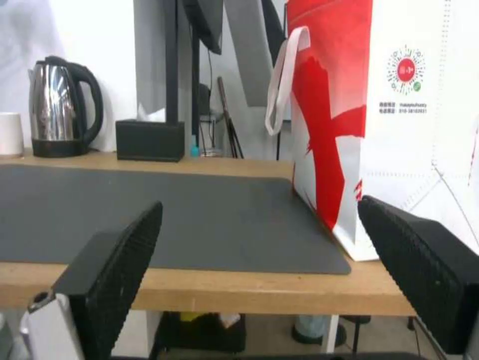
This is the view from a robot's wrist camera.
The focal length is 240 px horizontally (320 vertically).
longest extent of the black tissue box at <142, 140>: 0.216 m
